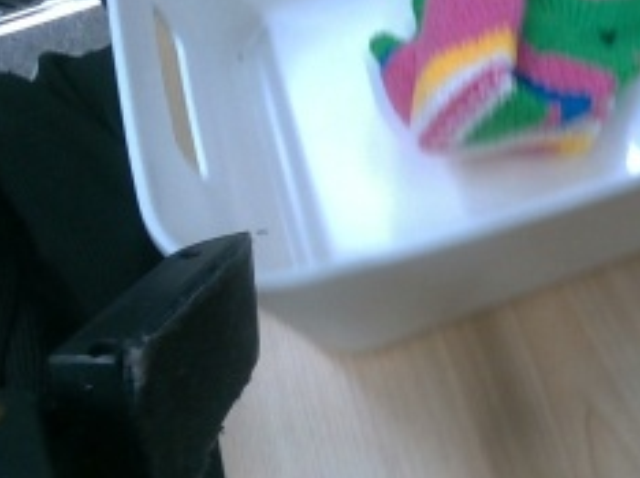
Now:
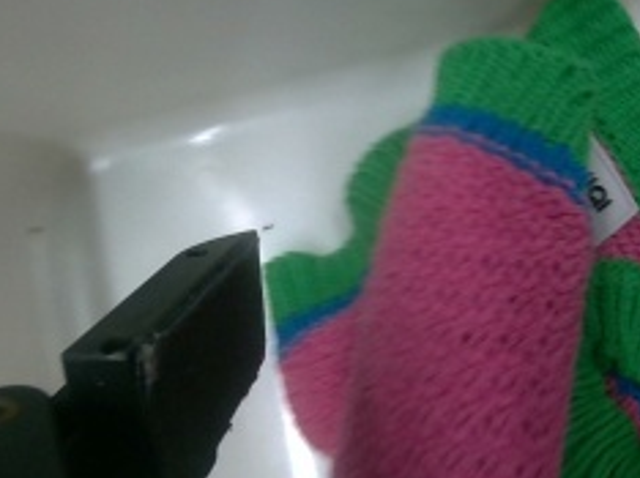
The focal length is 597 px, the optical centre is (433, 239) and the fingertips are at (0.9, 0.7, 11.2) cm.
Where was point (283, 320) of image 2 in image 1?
[381, 55]
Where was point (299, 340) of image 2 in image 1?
[393, 58]
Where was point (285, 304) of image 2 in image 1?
[382, 50]
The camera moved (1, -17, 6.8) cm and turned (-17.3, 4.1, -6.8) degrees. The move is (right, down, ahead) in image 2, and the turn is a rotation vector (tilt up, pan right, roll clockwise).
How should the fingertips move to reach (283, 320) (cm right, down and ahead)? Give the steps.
Match in image 1: (381, 55)
Lens distortion: small
Without the rotation = (381, 55) rotated by (17.3, -4.1, 6.8) degrees = (363, -182)
Disparity in y = -182 - 320 = -502 px
Pixels from centre = -182 - 239 = -421 px
Depth = (focal length · move down - pixels from centre · move ahead) / disparity = (597 · (-17) - (-421) · 6.8) / (-502) = (-10149 - (-2862.8)) / (-502) = -7286.2 / (-502) = 14.5 cm
Right of the camera = (x - centre x) · depth / focal length = (283 - 433) · 14.5 / 597 = -3.6 cm
Down from the camera = (y - centre y) · depth / focal length = (320 - 239) · 14.5 / 597 = 2.0 cm
From the fingertips = (right, down, depth) - fingertips = (-3.6, 2.0, 14.5) - (0.9, 0.7, 11.2) = (-4.5, 1.3, 3.3) cm
Between the fingers? no
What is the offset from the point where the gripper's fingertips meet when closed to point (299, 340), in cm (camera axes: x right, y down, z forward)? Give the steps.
Match in image 1: (393, 58)
Lens distortion: small
Without the rotation = (393, 58) rotated by (17.3, -4.1, 6.8) degrees = (377, -175)
Disparity in y = -175 - 340 = -515 px
Pixels from centre = -175 - 239 = -414 px
Depth = (focal length · move down - pixels from centre · move ahead) / disparity = (597 · (-17) - (-414) · 6.8) / (-515) = (-10149 - (-2815.2)) / (-515) = -7333.8 / (-515) = 14.2 cm
Right of the camera = (x - centre x) · depth / focal length = (299 - 433) · 14.2 / 597 = -3.2 cm
Down from the camera = (y - centre y) · depth / focal length = (340 - 239) · 14.2 / 597 = 2.4 cm
From the fingertips = (right, down, depth) - fingertips = (-3.2, 2.4, 14.2) - (0.9, 0.7, 11.2) = (-4.1, 1.7, 3.0) cm
Between the fingers? no
